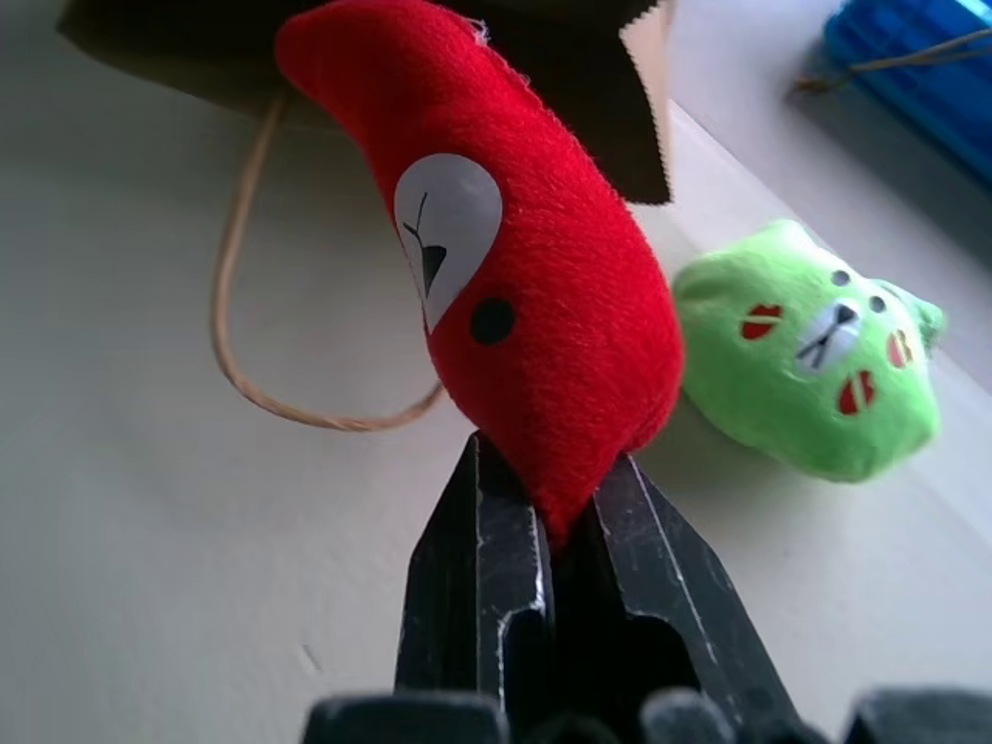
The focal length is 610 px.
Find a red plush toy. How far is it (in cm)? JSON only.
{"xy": [555, 344], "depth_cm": 7.3}
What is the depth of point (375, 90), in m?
0.108
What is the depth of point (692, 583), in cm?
6.0
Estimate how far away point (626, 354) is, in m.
0.074
